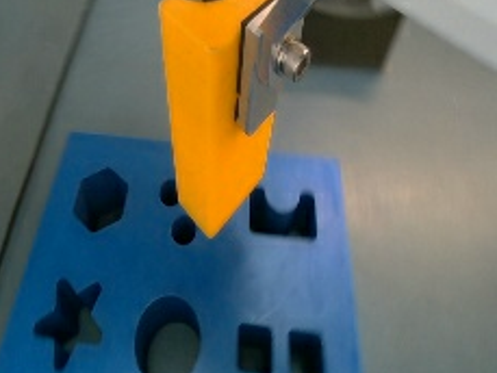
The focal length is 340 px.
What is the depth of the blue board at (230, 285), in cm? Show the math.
Physical size ≈ 22.9 cm
Endpoints: (22, 285), (350, 285)
Size in the image = 350 - 22 = 328 px
Depth = focal length · physical size / size in the image = 340 · 22.9 / 328 = 23.7 cm
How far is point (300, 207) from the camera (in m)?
0.282
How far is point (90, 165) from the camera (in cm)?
28.0
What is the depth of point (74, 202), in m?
0.265
